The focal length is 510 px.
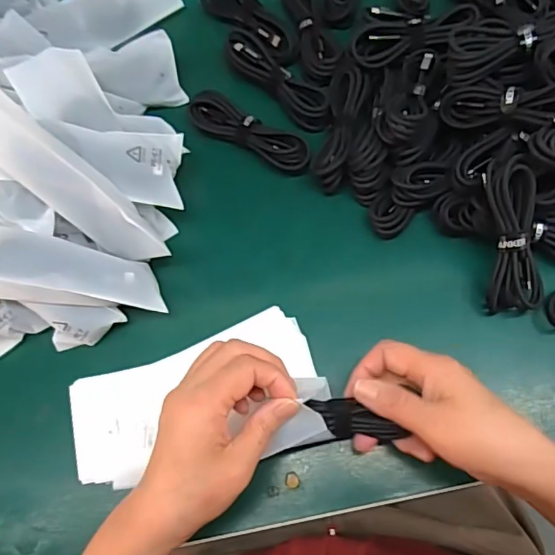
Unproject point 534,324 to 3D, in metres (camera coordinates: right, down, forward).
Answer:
(0.208, 0.038, 0.393)

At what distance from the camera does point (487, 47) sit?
38.5 centimetres

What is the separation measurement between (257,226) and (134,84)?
0.532 ft

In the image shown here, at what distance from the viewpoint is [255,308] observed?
0.419 metres

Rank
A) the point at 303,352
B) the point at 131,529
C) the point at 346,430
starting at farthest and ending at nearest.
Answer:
1. the point at 303,352
2. the point at 346,430
3. the point at 131,529

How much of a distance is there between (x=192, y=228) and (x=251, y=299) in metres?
0.080

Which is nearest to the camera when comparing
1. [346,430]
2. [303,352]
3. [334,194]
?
[346,430]

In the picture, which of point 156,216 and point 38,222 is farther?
point 156,216

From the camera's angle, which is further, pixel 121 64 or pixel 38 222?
pixel 121 64

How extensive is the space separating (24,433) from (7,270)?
4.82 inches

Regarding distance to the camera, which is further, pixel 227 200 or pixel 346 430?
pixel 227 200

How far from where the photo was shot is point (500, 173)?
1.161 feet

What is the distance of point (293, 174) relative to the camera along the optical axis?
0.447 metres

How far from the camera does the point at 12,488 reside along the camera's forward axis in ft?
1.246

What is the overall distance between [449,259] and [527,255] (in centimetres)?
6.0

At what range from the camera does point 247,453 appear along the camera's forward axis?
0.294 metres

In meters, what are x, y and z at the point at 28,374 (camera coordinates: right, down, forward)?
(-0.192, 0.077, 0.410)

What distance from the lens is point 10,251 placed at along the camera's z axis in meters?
0.384

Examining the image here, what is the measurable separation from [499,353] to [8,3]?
0.518 metres

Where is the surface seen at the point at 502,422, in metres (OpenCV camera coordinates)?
(0.131, 0.084, 0.278)

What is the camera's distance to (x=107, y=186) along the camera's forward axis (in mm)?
412

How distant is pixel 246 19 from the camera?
493 millimetres

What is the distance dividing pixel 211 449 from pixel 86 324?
167mm
